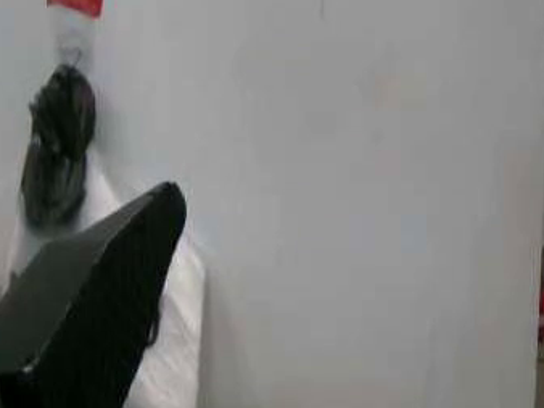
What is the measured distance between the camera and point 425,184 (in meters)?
0.555

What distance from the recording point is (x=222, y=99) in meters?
0.572

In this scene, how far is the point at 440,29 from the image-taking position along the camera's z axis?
0.547m

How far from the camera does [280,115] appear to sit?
56.7cm

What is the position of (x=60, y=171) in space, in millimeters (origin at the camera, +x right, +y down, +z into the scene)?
(-208, -24, 554)

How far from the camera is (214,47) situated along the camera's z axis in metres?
0.570

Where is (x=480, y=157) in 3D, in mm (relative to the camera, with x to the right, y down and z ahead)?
(229, -38, 549)

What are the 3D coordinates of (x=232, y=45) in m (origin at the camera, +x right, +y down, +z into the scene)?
(-0.040, -0.126, 0.568)

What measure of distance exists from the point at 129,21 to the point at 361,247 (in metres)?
0.307

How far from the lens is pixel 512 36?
54.0 cm

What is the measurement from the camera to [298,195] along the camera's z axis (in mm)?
568

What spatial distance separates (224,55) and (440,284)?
299 millimetres

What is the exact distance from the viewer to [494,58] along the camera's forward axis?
1.780 ft

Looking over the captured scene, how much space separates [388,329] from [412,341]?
29 mm

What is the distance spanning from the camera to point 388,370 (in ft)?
1.857

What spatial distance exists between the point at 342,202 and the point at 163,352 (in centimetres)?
21.6

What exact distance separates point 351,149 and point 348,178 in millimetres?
24

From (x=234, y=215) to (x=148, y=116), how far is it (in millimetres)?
120
